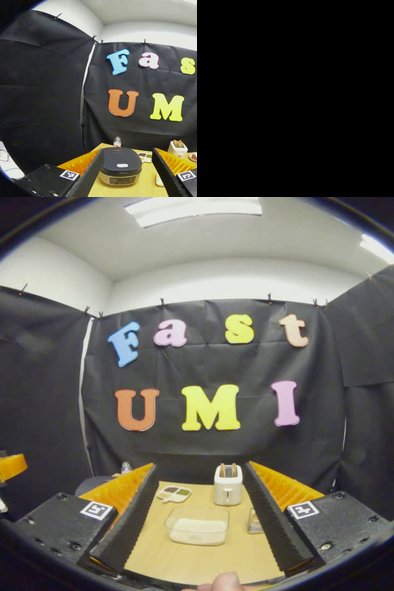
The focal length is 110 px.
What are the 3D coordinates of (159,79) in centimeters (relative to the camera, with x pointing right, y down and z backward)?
(61.6, -24.6, -92.9)

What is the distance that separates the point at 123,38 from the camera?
1.319m

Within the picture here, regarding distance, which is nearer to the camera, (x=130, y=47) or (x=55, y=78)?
(x=55, y=78)

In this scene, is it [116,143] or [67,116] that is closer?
[116,143]

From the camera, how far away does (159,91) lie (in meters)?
0.912

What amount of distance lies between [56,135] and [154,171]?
885 mm

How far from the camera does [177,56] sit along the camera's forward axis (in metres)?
0.848

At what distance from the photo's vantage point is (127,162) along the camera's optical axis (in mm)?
378

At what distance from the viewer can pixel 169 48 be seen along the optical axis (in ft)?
2.973

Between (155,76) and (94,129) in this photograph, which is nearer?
(155,76)

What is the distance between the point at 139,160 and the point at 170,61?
114.2 cm

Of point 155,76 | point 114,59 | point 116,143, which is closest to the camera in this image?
point 116,143

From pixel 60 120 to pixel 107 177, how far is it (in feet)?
2.395

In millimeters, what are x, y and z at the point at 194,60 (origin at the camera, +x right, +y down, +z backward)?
(1039, -556, -734)

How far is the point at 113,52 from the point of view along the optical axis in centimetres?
123.5

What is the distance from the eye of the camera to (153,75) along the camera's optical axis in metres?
0.962

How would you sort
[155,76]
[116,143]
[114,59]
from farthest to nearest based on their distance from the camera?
[114,59] > [155,76] > [116,143]

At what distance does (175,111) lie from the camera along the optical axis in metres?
0.803

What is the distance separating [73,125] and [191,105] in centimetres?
126.1

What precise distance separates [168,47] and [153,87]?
0.669m

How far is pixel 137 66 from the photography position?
3.494ft

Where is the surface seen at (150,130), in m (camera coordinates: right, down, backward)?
(0.509, 0.373, -0.897)

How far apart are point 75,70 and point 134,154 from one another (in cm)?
99.4
